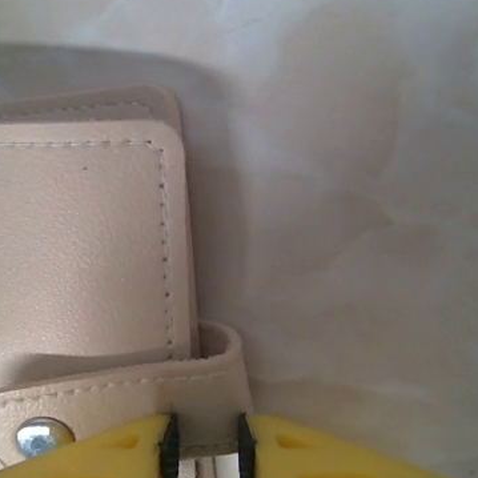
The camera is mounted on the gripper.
The closing strap seen at 127,402 has a depth from the camera of 9 cm.
Aligning the TCP with the closing strap seen at 127,402 requires a shift to the left.
Pointing the TCP at the closing strap seen at 127,402 means moving it in the image up.
